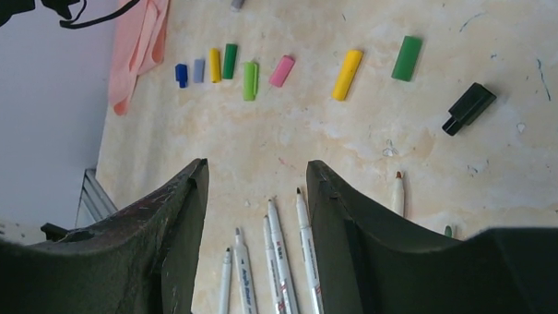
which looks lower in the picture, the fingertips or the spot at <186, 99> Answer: The fingertips are lower in the picture.
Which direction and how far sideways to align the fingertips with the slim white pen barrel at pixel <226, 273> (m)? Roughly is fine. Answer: Best guess: 0.04 m left.
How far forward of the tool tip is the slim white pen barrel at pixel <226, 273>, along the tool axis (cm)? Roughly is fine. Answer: About 4 cm along the axis.
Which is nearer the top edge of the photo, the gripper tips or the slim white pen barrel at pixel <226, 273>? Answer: The gripper tips are closer to the top edge than the slim white pen barrel at pixel <226, 273>.
